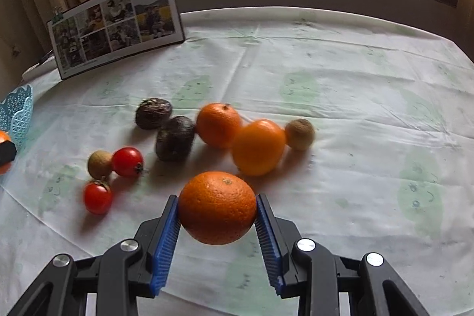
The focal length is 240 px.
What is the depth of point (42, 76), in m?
0.509
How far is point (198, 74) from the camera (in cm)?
30.2
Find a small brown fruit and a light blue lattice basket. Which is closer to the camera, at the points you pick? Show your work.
Small brown fruit: at (299, 131), depth ≈ 17.2 cm
Light blue lattice basket: at (17, 114), depth ≈ 23.5 cm
Comparison: 17.2 < 23.5
Closer: small brown fruit
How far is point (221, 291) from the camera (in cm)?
12.1
